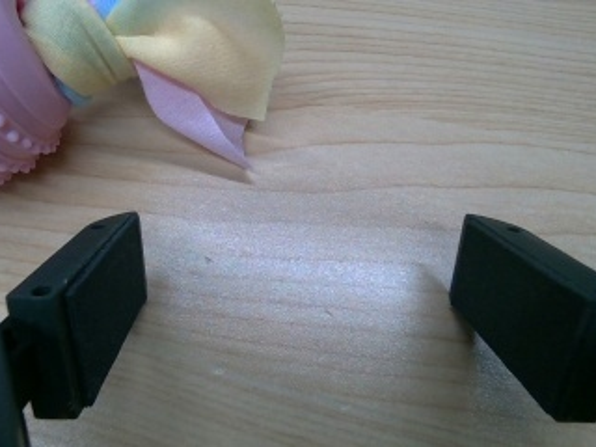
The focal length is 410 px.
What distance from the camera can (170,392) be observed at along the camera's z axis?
0.09m

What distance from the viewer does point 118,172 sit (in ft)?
0.38

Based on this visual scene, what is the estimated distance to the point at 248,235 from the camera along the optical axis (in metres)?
0.11

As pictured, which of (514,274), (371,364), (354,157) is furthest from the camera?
(354,157)

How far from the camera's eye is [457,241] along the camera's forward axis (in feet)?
0.37

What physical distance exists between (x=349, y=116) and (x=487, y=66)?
55 mm

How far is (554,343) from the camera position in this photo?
0.06 m

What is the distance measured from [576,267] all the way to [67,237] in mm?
112

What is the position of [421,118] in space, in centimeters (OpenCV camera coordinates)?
(3.9, -3.3, 13.2)

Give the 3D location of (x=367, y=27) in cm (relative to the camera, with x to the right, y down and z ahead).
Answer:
(2.6, -7.3, 15.2)

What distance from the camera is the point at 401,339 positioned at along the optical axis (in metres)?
0.10

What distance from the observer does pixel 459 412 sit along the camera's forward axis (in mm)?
92

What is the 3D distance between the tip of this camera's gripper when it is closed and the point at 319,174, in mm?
23

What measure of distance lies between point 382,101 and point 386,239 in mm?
50

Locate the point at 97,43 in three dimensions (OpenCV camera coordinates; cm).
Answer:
(-4.9, -4.4, 9.4)

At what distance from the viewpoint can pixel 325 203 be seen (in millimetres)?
115

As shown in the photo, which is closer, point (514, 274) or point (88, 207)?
point (514, 274)

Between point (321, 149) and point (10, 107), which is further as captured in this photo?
point (321, 149)

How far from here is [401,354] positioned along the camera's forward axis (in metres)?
0.10

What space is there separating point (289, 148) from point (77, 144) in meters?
0.07

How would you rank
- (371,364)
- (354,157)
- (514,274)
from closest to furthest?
1. (514,274)
2. (371,364)
3. (354,157)

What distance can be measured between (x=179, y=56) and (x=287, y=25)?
66 mm

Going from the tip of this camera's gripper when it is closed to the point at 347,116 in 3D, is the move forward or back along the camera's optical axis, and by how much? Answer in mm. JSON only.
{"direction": "forward", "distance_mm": 18}

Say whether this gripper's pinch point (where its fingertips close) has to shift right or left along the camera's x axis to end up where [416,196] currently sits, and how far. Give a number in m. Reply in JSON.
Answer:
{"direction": "right", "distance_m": 0.033}

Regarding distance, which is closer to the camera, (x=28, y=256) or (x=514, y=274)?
(x=514, y=274)

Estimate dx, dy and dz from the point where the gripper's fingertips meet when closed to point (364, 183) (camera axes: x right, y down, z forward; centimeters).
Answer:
(1.9, -1.8, 0.6)

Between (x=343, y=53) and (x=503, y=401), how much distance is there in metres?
0.12
